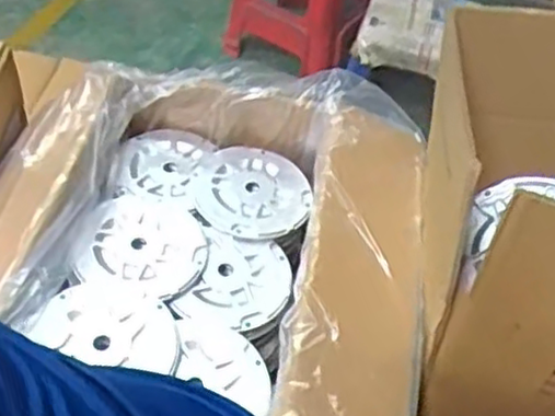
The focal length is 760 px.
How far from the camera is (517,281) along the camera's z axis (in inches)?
23.37

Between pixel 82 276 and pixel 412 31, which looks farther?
pixel 412 31

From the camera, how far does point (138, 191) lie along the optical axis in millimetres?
850

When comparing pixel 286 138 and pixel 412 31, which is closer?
pixel 286 138

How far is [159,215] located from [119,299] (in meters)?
0.12

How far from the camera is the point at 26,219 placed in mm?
754

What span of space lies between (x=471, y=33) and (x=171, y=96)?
1.139 feet

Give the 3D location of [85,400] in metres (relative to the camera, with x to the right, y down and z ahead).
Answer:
(-0.062, 0.062, 0.247)

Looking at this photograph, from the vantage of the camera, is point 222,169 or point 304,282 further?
point 222,169

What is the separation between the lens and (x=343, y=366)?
26.75 inches

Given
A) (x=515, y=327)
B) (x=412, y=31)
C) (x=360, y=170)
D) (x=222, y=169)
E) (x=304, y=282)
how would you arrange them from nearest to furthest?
(x=515, y=327) → (x=304, y=282) → (x=360, y=170) → (x=222, y=169) → (x=412, y=31)

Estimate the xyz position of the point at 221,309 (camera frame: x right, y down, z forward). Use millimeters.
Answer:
(-56, 101, 764)

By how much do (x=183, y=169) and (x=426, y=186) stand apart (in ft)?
0.90

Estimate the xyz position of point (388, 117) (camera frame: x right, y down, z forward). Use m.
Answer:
(0.124, -0.102, 0.860)

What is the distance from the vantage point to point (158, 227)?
2.630ft

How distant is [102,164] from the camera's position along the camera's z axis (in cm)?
80.1

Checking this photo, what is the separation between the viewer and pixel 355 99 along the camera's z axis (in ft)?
2.82

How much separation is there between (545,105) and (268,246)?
313mm

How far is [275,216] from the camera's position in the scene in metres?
0.84

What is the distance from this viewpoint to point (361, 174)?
0.78 m

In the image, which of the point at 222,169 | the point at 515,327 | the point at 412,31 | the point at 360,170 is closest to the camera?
the point at 515,327

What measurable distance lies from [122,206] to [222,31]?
4.279 ft

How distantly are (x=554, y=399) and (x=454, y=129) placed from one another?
0.27 metres
